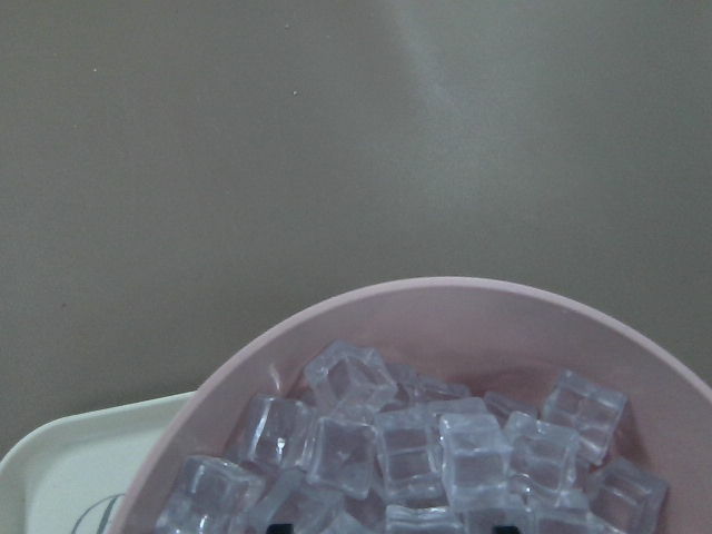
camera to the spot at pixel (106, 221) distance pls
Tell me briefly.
From where the picture was taken, the spot at pixel (106, 221) is about 10.9in away.
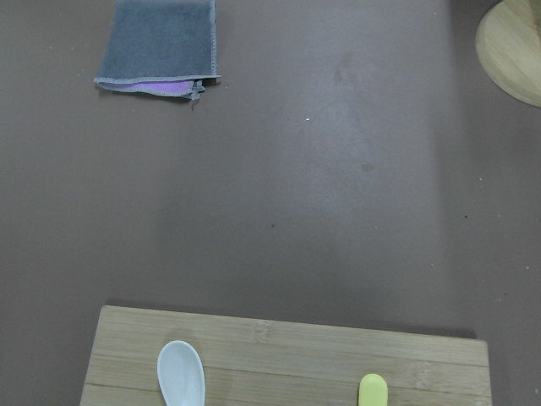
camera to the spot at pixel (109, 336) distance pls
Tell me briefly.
From where the picture was taken, the spot at pixel (109, 336) is about 13.2in away.
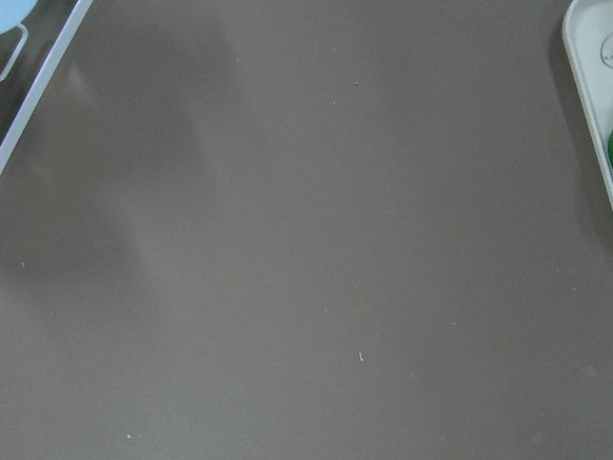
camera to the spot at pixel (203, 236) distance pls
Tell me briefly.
From where the picture was taken, the spot at pixel (203, 236) is about 14.4in away.
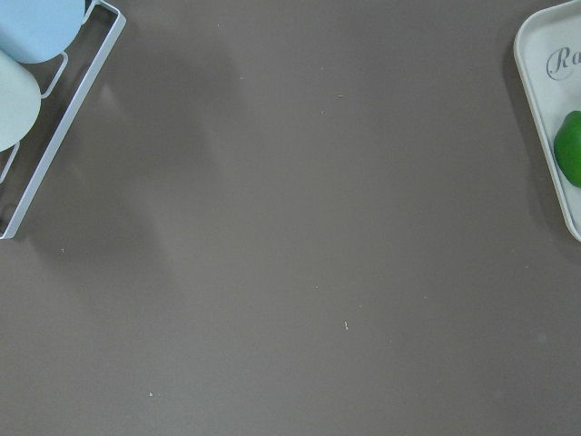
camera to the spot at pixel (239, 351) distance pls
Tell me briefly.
From where the picture was taken, the spot at pixel (239, 351) is about 14.9in away.
